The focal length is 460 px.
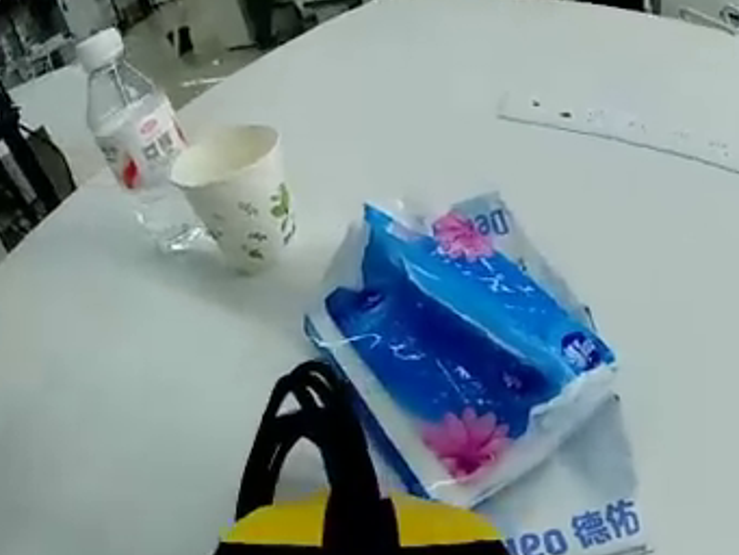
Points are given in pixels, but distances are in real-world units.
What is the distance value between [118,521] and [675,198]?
1.349 feet

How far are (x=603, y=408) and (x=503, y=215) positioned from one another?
5.05 inches

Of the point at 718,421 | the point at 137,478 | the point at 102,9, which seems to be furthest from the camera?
the point at 102,9

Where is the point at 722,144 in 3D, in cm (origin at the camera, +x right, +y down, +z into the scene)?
(33.3, -13.1, 32.5)

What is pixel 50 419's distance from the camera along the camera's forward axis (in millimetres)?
236

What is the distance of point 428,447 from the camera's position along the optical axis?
175mm

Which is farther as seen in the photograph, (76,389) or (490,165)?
(490,165)

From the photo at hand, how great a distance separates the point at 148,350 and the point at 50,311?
0.14 metres

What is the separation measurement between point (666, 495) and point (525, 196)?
0.22 meters

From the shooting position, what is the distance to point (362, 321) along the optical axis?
0.22 meters

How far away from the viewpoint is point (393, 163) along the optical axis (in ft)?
1.20

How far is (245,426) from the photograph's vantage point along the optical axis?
8.51 inches

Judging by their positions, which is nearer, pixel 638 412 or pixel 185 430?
pixel 638 412

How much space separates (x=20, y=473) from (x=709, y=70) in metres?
0.84

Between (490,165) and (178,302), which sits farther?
(490,165)

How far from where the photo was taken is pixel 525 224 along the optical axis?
0.29 metres

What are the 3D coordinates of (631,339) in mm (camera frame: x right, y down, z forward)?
(137, 31, 211)

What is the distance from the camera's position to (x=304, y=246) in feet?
1.01

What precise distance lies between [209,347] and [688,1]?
9.535 feet

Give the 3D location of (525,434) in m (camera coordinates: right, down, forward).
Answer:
(0.058, 0.058, 0.156)

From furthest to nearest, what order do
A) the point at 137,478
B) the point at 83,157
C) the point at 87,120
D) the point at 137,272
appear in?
the point at 83,157
the point at 137,272
the point at 87,120
the point at 137,478

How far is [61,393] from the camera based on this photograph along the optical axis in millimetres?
251

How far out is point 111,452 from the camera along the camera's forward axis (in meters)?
0.21
